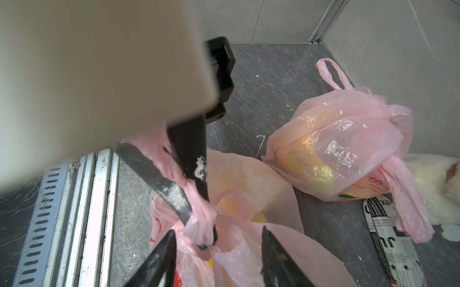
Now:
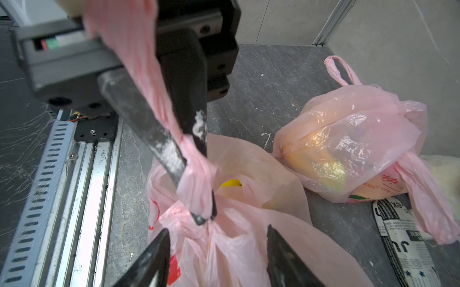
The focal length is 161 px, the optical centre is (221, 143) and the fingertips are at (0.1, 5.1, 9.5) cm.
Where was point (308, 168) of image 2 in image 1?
[299, 171]
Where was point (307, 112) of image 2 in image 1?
[298, 117]
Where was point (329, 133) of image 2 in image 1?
[318, 137]
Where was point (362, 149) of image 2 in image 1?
[348, 153]
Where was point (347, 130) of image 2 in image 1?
[335, 135]
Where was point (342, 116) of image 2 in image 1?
[331, 121]
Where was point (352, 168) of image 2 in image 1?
[339, 171]
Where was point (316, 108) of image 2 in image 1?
[307, 113]
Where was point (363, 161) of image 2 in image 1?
[349, 165]
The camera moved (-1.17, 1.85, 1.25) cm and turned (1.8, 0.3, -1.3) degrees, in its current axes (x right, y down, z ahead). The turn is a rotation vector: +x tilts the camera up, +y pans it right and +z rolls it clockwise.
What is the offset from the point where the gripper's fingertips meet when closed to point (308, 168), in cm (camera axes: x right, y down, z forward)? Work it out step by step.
Same point in image 1: (299, 171)
Lens distortion: small
With the camera's turn undone = (299, 171) rotated by (-1.8, -0.3, 1.3) degrees = (298, 178)
Disparity in x = 298 − 308 = -10 px
Pixels from centre = 298 − 221 = 77 px
Depth = (focal length × move right − pixels from centre × move ahead) ÷ disparity = (161 × (-1.17) − 77 × 1.25) ÷ (-10) = (-188.37 − 96.25) ÷ (-10) = -284.62 ÷ (-10) = 28.5 cm
Right of the camera ≈ 15.5 cm
Down from the camera ≈ 4.1 cm
Offset = (right, down, depth) − fingertips = (15.5, 4.1, 28.5) − (0.1, 5.1, 9.5) = (15.4, -1.0, 19.0) cm
Between the fingers? no
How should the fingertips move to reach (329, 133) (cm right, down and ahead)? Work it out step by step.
Same point in image 1: (318, 137)
Lens distortion: small
With the camera's turn undone = (318, 137) rotated by (-1.8, -0.3, 1.3) degrees = (317, 144)
Disparity in x = 317 − 329 = -12 px
Pixels from centre = 317 − 221 = 96 px
Depth = (focal length × move right − pixels from centre × move ahead) ÷ disparity = (161 × (-1.17) − 96 × 1.25) ÷ (-12) = (-188.37 − 120) ÷ (-12) = -308.37 ÷ (-12) = 25.7 cm
Right of the camera = (x − centre x) × depth ÷ focal length = (329 − 221) × 25.7 ÷ 161 = 17.2 cm
Down from the camera = (y − centre y) × depth ÷ focal length = (133 − 143) × 25.7 ÷ 161 = -1.6 cm
Offset = (right, down, depth) − fingertips = (17.2, -1.6, 25.7) − (0.1, 5.1, 9.5) = (17.1, -6.7, 16.2) cm
Between the fingers? no
